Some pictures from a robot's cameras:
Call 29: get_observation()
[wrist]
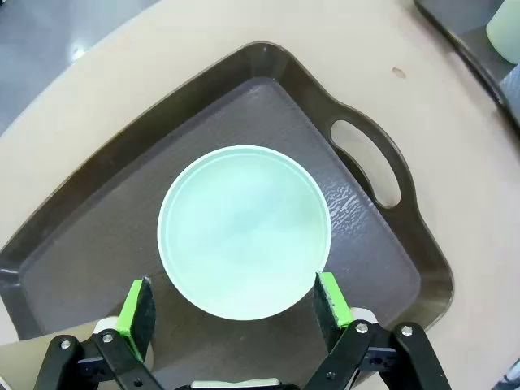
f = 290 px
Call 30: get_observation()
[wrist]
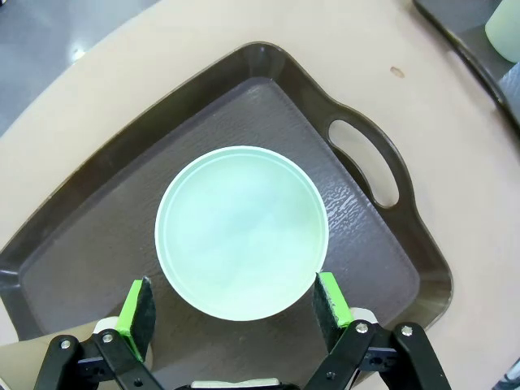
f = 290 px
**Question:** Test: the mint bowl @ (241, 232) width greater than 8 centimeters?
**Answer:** yes

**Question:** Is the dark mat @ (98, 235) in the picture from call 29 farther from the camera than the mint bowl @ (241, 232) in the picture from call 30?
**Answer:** yes

